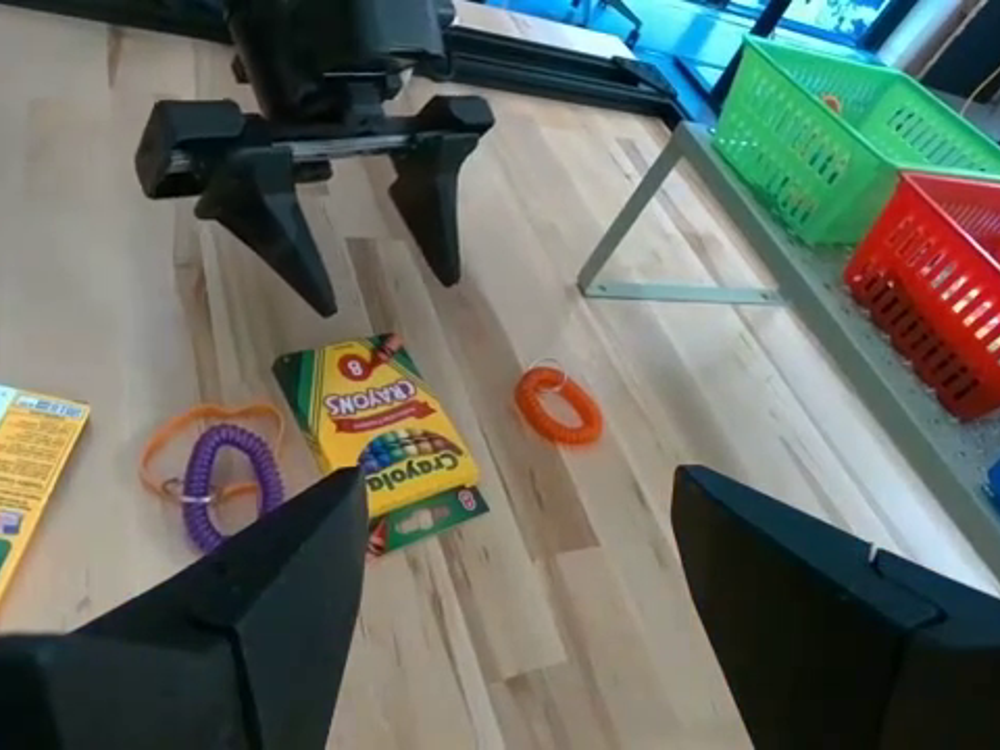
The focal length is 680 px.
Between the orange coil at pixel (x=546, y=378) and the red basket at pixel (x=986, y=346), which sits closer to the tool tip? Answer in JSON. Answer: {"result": "red basket"}
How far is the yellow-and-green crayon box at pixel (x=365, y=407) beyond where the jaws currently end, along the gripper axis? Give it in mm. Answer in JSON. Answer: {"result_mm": 217}
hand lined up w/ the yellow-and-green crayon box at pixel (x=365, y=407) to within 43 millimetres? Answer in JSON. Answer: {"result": false}
